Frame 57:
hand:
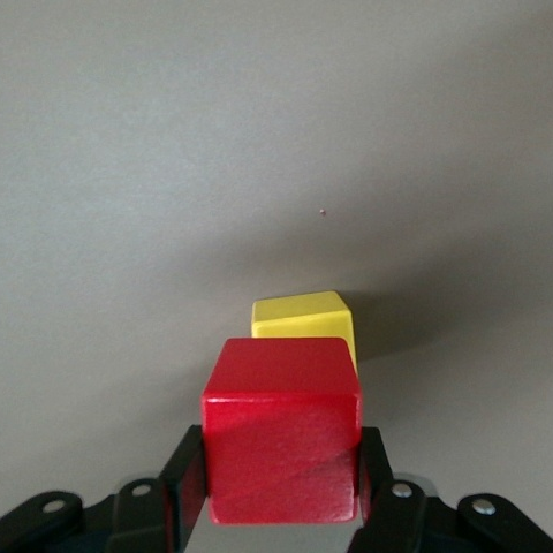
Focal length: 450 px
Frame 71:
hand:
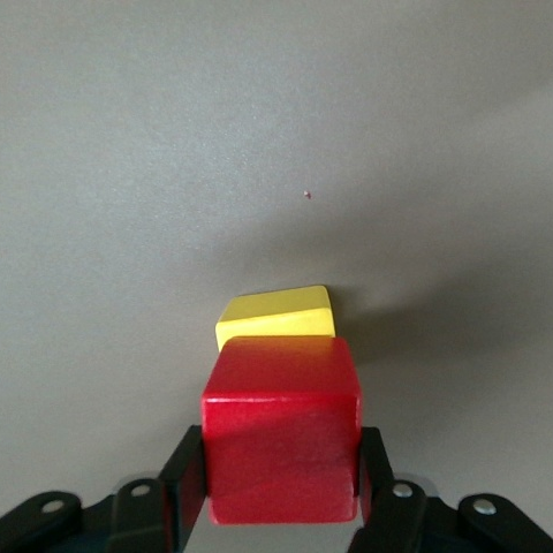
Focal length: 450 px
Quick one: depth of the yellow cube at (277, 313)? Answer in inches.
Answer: 7.6 inches.
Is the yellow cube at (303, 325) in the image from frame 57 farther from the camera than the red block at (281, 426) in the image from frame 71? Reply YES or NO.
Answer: YES.
